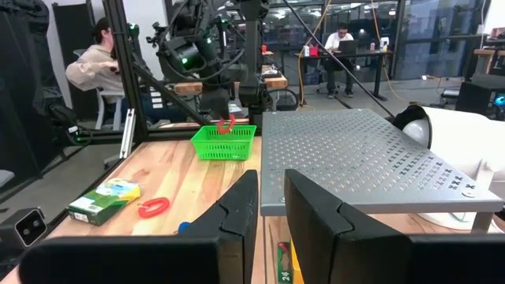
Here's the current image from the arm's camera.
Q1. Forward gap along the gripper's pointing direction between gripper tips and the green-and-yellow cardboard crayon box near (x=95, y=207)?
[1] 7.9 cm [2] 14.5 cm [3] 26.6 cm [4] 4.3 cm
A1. [3]

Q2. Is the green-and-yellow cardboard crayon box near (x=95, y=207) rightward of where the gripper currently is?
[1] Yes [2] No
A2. [2]

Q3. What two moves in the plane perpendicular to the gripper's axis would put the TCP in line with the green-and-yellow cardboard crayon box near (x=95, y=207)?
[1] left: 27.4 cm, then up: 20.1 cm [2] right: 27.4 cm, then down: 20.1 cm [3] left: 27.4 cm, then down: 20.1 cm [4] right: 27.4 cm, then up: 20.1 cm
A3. [3]

